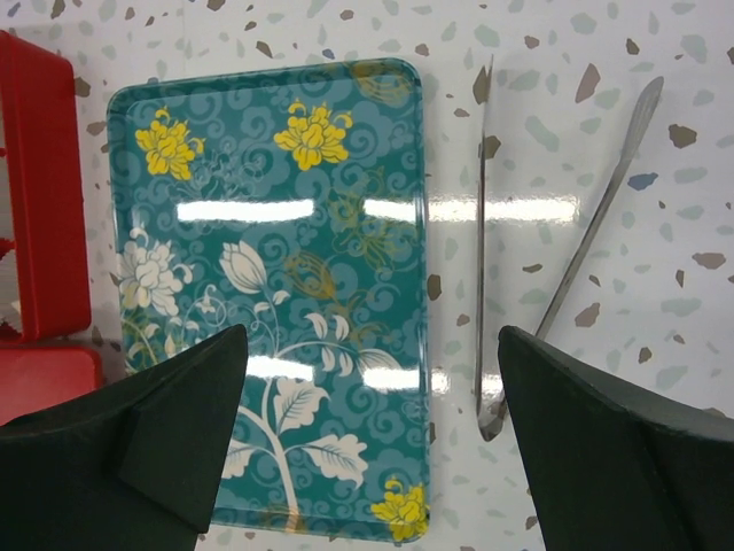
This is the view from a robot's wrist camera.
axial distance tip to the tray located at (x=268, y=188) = 21.2 centimeters
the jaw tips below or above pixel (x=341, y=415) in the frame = above
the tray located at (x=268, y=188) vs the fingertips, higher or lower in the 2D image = higher
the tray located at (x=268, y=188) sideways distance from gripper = 8.6 centimeters left
